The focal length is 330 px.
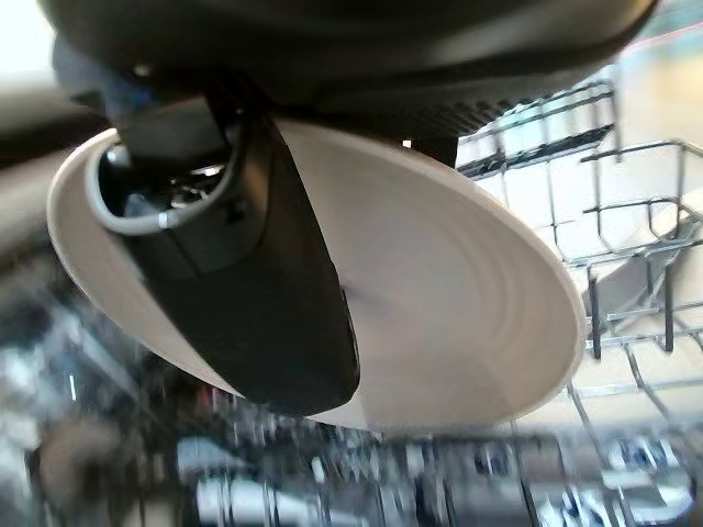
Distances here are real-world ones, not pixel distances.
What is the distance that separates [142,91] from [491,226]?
0.290 ft

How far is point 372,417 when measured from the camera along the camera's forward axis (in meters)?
0.204

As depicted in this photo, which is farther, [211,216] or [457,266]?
[457,266]

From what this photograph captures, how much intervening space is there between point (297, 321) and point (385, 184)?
58mm

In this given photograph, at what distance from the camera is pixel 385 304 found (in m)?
0.170

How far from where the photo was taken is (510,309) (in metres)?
0.132

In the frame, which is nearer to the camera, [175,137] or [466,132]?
[175,137]

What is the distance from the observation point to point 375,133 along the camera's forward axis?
0.226 ft

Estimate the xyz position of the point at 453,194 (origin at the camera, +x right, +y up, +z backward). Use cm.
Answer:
(2.8, 2.2, -9.0)

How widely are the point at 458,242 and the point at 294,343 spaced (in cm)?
7.0

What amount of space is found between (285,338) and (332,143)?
0.145ft

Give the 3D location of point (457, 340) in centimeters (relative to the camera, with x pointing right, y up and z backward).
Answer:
(5.3, -3.3, -16.6)

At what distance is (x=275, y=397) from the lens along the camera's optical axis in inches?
3.64

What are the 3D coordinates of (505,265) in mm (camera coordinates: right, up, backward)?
(53, 3, -113)

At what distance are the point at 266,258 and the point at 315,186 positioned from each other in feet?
0.202

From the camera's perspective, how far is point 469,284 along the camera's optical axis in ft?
0.439

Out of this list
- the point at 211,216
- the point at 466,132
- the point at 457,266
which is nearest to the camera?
the point at 211,216

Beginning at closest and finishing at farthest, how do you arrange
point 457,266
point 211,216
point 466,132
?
1. point 211,216
2. point 466,132
3. point 457,266

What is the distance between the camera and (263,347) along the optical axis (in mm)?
74

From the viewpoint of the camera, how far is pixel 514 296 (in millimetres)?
125

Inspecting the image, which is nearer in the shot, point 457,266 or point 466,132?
point 466,132

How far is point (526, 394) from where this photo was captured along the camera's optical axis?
0.150m

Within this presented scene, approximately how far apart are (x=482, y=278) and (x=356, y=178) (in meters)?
0.061
